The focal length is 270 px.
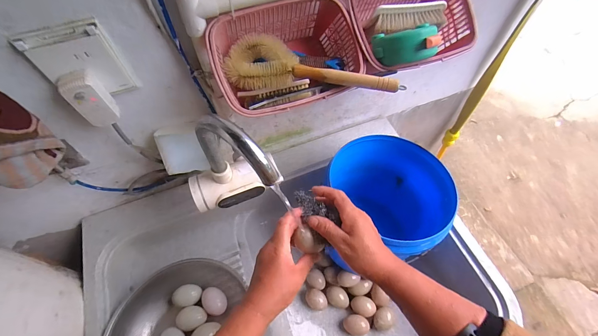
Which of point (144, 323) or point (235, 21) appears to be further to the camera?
point (144, 323)

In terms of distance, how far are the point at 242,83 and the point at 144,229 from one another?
0.45 meters

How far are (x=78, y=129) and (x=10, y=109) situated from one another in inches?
5.02

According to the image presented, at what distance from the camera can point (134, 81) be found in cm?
42.3

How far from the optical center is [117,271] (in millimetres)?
603

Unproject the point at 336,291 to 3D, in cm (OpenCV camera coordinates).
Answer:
(9.6, 31.9, 70.6)

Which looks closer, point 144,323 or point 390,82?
point 390,82

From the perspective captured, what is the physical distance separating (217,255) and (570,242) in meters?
1.91

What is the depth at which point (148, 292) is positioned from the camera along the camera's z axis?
1.838ft

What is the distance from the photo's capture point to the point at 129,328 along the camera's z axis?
0.53 m

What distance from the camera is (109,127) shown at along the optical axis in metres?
0.44

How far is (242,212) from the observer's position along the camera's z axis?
718 millimetres

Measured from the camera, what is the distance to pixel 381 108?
0.75 metres

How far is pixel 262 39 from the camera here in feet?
1.33

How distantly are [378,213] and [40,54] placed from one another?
727mm

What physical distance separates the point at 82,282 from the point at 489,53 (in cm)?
110.1

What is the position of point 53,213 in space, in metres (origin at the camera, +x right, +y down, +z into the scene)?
(-0.533, 0.099, 0.592)

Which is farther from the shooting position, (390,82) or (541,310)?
(541,310)

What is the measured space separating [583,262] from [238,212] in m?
1.88

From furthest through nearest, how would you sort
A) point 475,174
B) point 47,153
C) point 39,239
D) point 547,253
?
point 475,174 → point 547,253 → point 39,239 → point 47,153

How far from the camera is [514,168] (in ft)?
5.69

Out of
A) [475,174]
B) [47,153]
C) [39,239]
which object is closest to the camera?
[47,153]

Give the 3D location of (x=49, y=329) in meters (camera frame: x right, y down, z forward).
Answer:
(-0.396, 0.257, 0.433)
